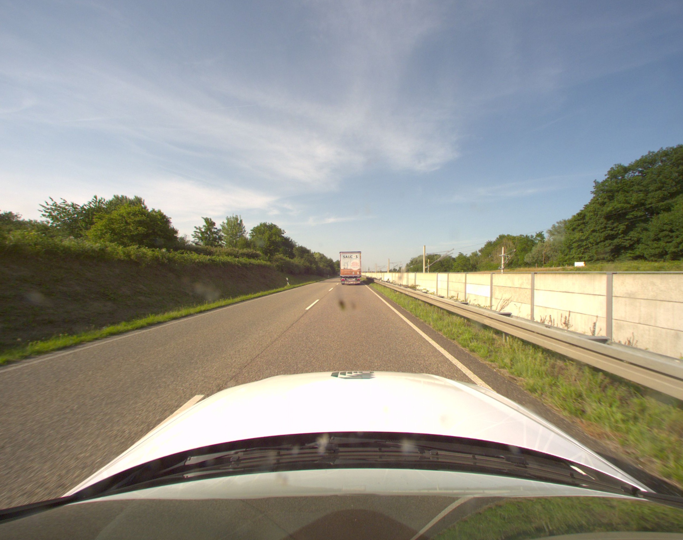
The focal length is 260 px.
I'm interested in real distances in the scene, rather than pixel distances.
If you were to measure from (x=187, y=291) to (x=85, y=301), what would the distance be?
19.0 ft

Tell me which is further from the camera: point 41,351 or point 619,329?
point 619,329

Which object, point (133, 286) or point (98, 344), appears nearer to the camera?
point (98, 344)

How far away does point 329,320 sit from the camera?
27.8ft

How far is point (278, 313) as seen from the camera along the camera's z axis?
10.1 metres

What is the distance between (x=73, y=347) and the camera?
5625mm

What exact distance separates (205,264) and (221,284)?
8.84 ft

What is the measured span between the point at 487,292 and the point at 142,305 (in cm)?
2379

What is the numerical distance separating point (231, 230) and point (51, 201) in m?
32.4

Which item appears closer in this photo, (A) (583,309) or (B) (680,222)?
(A) (583,309)

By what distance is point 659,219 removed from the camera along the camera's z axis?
40082 mm

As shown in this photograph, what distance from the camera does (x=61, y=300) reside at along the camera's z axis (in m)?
9.01

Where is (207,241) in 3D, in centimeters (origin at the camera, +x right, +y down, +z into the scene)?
(-2723, -572, 5432)

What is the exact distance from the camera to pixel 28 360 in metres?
4.87

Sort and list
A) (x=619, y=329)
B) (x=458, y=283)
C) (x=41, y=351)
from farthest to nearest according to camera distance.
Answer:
(x=458, y=283) > (x=619, y=329) > (x=41, y=351)

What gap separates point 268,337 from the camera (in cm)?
632

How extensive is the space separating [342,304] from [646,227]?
213ft

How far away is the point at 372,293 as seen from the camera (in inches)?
734

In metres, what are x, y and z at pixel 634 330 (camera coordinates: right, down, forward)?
(12.19, 2.50, 10.54)

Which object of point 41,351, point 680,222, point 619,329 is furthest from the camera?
point 680,222

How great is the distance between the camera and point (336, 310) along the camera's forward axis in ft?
34.9

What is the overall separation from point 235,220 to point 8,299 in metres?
66.7

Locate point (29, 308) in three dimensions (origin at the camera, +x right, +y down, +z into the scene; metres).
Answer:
(-9.01, 1.10, 7.88)
